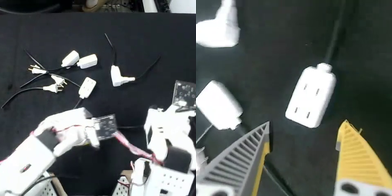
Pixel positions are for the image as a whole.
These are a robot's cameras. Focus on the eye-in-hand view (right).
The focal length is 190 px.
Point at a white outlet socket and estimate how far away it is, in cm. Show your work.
Location: (312, 96)
Opposite edges: (300, 123), (325, 63)
Span in the image = √((325 − 300)² + (123 − 63)²) = 65 px
Physical span ≈ 5.3 cm
Distance from the camera = focal length × physical span / span in the image = 190 × 5.3 / 65 = 15.5 cm
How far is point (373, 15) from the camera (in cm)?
17.4
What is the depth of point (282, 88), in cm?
20.5
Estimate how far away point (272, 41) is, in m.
0.22
